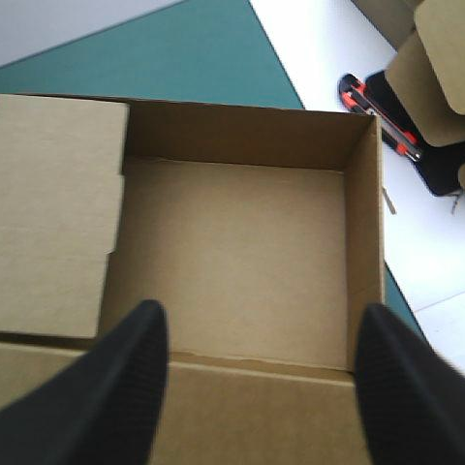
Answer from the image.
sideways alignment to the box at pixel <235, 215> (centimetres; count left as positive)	2.2
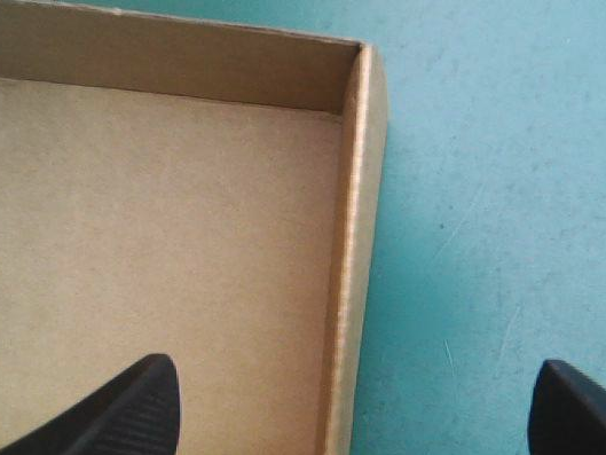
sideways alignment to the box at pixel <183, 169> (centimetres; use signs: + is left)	7.6
